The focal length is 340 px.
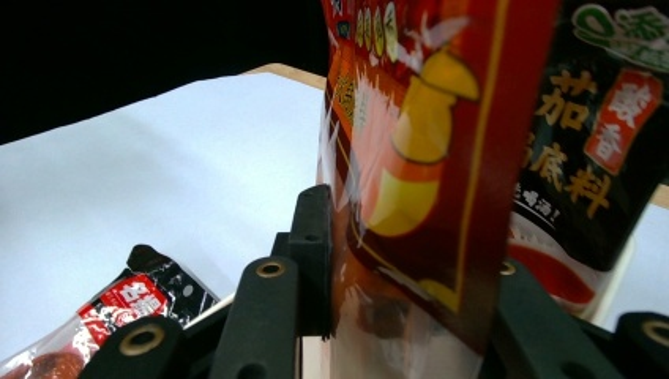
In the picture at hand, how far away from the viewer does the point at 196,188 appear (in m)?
0.359

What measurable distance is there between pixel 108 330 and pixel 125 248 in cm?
9.3

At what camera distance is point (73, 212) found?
336mm

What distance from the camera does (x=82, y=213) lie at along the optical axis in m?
0.334

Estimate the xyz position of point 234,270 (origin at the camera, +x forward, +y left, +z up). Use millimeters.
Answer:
(272, 79, -65)

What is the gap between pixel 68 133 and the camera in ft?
1.518

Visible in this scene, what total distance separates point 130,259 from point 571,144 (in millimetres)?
283

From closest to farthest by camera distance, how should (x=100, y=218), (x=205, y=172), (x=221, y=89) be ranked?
1. (x=100, y=218)
2. (x=205, y=172)
3. (x=221, y=89)

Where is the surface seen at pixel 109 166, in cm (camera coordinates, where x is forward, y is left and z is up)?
(39.6, 26.1, 2.6)

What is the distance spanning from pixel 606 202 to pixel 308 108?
418 mm

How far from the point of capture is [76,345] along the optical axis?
0.694ft

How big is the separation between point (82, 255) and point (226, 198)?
5.07 inches

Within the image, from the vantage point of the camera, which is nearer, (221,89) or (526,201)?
(526,201)

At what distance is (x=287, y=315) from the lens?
0.061 meters

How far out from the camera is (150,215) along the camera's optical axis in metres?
0.328

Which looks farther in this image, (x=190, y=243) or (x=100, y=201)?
(x=100, y=201)

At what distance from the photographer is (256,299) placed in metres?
0.066
